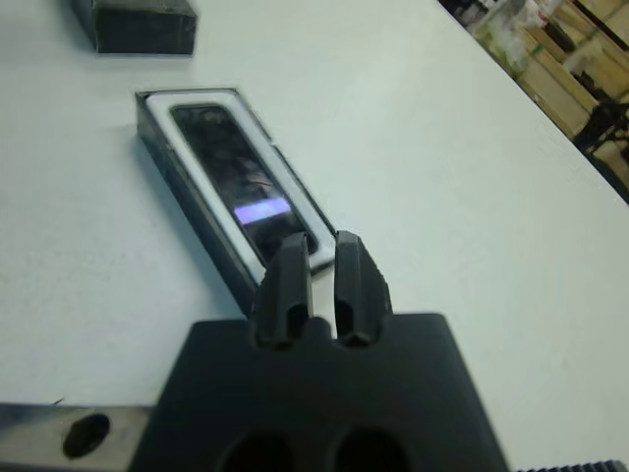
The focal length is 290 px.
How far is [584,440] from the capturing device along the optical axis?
6.34 inches

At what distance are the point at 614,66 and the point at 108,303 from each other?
3.15 meters

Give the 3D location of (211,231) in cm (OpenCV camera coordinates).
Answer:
(-4.3, -0.8, 11.2)

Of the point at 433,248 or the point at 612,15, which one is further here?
the point at 612,15

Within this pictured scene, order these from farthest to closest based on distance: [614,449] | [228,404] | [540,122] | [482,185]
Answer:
[540,122], [482,185], [614,449], [228,404]

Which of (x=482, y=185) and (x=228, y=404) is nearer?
(x=228, y=404)

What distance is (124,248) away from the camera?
11.1 cm

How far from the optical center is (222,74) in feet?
0.60

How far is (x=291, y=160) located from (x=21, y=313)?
13.4cm

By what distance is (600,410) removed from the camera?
0.18m

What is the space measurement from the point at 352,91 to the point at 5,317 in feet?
0.82

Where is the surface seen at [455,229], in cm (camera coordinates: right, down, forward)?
(9.4, -1.6, 20.9)

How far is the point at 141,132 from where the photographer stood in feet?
0.43

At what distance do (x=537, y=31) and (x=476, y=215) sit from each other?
3079 mm

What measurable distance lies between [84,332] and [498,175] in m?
0.33

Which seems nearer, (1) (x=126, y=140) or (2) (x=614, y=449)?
(1) (x=126, y=140)

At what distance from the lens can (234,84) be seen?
0.18 m

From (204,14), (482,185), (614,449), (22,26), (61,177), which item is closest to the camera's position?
(61,177)

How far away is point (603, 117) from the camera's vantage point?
1.65 meters

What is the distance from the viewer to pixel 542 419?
6.13 inches

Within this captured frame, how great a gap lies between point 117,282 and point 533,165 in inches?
16.70

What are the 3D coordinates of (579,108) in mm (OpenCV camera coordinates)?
(1762, -995, 1972)

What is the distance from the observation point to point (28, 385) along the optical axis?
0.08 metres
